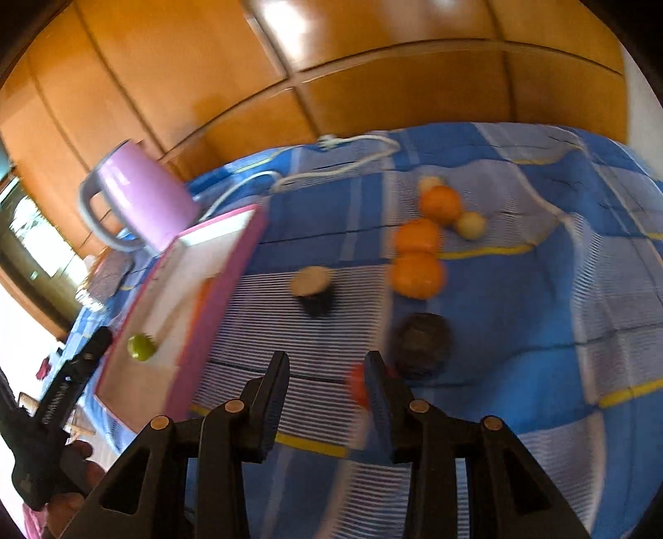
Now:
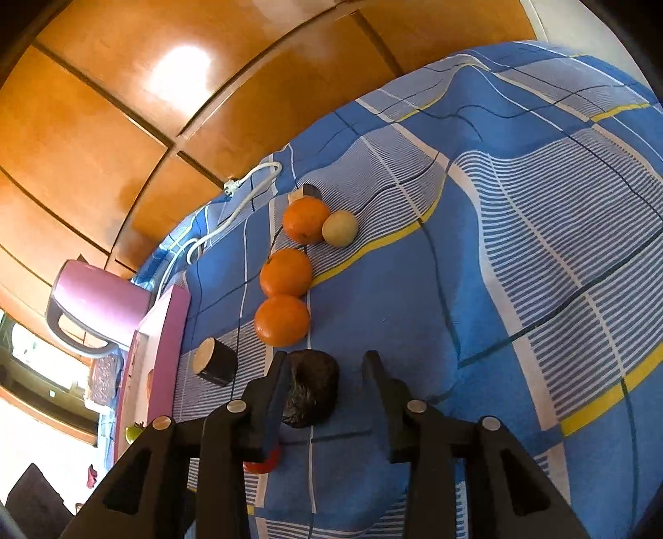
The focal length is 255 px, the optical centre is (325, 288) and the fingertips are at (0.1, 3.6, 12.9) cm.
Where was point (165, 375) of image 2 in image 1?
[223, 290]
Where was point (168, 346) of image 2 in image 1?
[238, 261]
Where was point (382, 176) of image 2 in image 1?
[500, 201]
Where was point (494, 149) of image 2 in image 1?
[590, 221]
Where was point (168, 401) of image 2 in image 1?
[219, 319]
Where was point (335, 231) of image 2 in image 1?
[469, 226]
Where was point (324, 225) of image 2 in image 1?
[460, 217]
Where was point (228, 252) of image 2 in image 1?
[329, 198]
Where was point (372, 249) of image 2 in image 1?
[494, 252]
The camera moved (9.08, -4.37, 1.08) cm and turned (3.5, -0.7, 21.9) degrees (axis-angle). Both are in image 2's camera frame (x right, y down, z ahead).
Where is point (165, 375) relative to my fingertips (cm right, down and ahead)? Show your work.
Match in image 1: (223, 290)
Lens distortion: too large to triangulate
Depth ~ 23.3 cm
Right of the camera ~ -18.0 cm
Down from the camera ~ 9.8 cm
Offset = (right, down, depth) - fingertips = (-18.0, 9.8, 23.3) - (0.1, 3.6, 12.9) = (-18.1, 6.2, 10.4) cm
Would closing now pinch that exact spot? no
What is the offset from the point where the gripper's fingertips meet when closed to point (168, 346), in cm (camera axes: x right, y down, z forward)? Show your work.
Match in image 1: (238, 261)
Lens distortion: too large to triangulate
Depth ~ 25.5 cm
Right of the camera ~ -18.6 cm
Down from the camera ~ 6.9 cm
Offset = (right, down, depth) - fingertips = (-18.6, 6.9, 25.5) - (0.1, 3.6, 12.9) = (-18.7, 3.3, 12.6) cm
Would closing now pinch that exact spot? no
